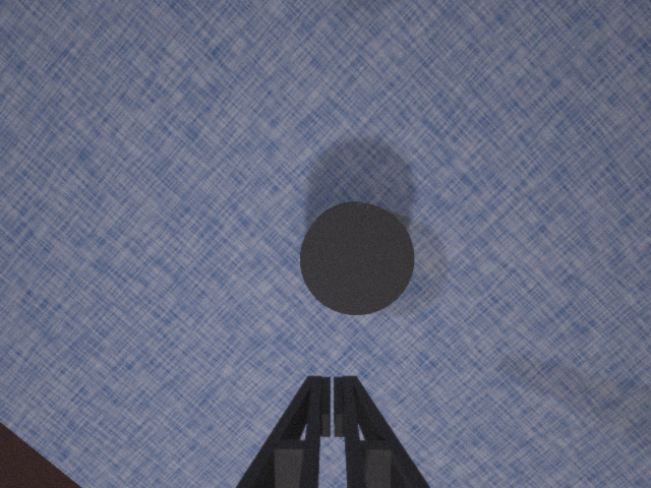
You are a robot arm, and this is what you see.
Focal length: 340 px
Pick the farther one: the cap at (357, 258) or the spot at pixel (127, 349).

The spot at pixel (127, 349)

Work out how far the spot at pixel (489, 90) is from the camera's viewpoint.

16.7 cm

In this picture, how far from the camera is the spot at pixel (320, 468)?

19.9 cm

